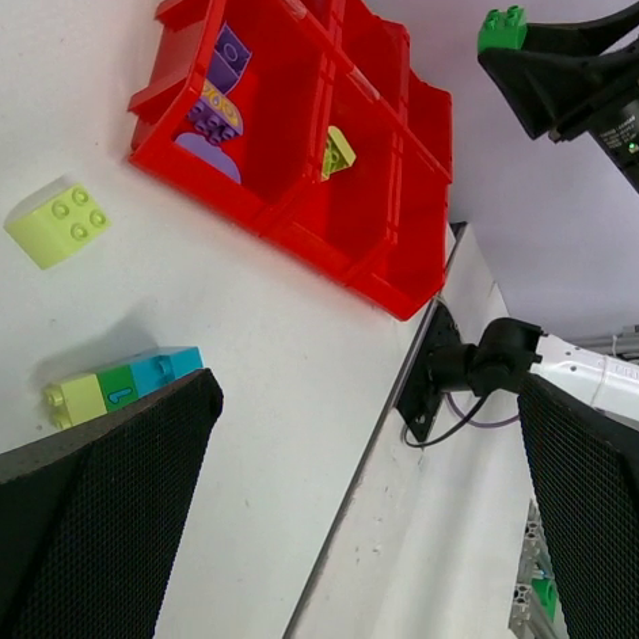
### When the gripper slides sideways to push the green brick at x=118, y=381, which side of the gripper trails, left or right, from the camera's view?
right

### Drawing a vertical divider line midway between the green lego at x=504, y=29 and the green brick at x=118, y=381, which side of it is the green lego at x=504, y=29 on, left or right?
right

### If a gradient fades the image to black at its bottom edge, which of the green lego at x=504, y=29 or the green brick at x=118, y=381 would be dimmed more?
the green brick

